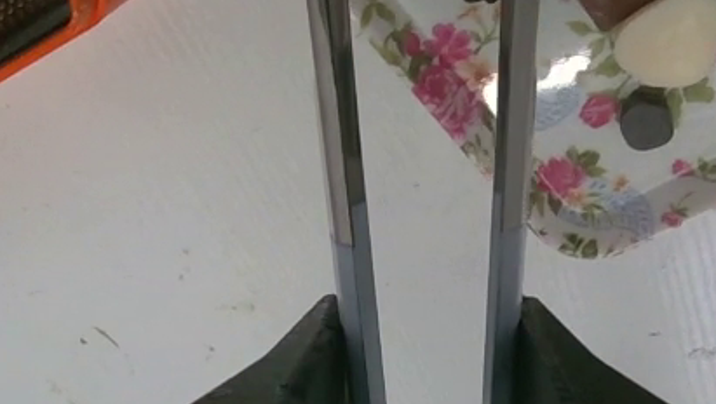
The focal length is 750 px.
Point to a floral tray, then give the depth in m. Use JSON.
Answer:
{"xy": [608, 228], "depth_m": 0.272}

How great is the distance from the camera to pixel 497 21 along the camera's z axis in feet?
0.803

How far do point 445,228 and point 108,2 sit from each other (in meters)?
0.149

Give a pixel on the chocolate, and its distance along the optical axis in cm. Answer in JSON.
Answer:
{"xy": [676, 35], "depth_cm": 21.2}

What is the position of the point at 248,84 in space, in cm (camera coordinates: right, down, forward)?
(-4.0, -4.4, 28.8)

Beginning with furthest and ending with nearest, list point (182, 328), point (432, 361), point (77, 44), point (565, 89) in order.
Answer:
1. point (182, 328)
2. point (432, 361)
3. point (77, 44)
4. point (565, 89)

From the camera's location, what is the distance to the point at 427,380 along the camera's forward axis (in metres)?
0.362

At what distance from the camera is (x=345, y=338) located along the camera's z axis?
124 mm

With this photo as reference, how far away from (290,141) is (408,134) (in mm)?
48

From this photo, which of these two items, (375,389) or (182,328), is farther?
(182,328)

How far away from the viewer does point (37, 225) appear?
36.3 cm

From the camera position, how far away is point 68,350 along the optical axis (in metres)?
0.417

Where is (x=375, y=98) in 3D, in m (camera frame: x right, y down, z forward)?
(0.007, -0.038, 0.277)

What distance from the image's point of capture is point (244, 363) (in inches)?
15.23

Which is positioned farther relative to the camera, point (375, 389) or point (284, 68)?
point (284, 68)

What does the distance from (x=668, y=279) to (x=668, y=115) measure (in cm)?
8.2

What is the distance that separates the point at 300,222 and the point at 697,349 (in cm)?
17.9

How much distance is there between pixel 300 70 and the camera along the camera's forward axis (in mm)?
279

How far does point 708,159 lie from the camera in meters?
0.253
